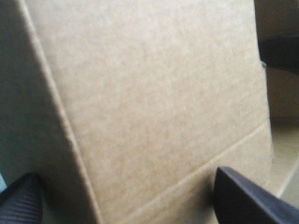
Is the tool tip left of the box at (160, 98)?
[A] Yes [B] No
[A] Yes
